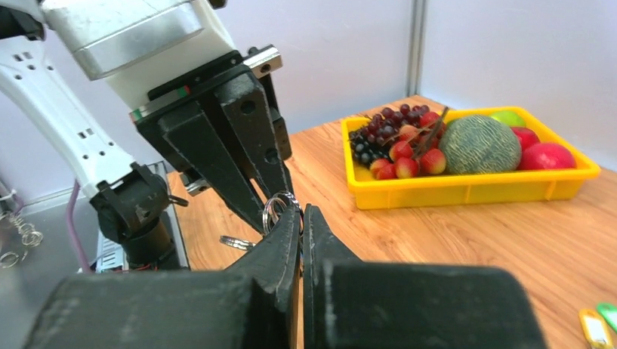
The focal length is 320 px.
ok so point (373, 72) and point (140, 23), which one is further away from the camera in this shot point (373, 72)
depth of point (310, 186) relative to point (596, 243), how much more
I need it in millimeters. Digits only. 170
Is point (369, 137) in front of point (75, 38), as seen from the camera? nope
